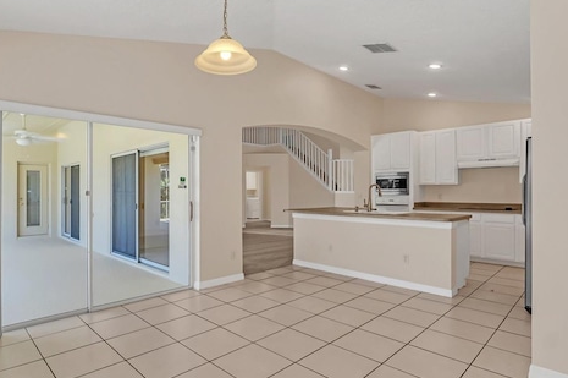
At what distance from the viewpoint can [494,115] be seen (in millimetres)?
7261

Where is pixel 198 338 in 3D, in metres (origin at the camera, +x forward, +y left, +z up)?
(3.21, 0.79, -1.36)

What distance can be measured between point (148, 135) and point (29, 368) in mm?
3392

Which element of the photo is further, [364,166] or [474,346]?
[364,166]

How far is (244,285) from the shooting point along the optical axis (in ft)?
16.4

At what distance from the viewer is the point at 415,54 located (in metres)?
4.91

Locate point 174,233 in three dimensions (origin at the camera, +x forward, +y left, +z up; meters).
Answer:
(5.12, 1.63, -0.65)

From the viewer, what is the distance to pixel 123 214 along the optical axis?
573 centimetres

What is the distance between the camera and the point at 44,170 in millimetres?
4371

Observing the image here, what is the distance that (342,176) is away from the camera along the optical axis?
1048 centimetres

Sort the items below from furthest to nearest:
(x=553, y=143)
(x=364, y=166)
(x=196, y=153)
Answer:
(x=364, y=166) > (x=196, y=153) > (x=553, y=143)

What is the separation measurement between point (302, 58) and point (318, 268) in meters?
3.40

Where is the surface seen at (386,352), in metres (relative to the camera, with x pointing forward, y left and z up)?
(3.05, -0.82, -1.34)

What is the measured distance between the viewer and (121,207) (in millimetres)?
5709

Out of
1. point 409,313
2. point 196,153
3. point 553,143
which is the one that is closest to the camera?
point 553,143

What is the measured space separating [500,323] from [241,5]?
414 centimetres

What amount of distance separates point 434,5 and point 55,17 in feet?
11.6

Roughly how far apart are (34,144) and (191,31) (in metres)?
2.44

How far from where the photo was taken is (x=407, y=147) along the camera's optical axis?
741 centimetres

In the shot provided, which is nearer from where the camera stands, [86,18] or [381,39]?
[86,18]

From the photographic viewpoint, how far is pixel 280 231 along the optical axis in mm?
11285

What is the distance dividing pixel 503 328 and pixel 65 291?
15.8 feet

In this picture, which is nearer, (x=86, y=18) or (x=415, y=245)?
(x=86, y=18)
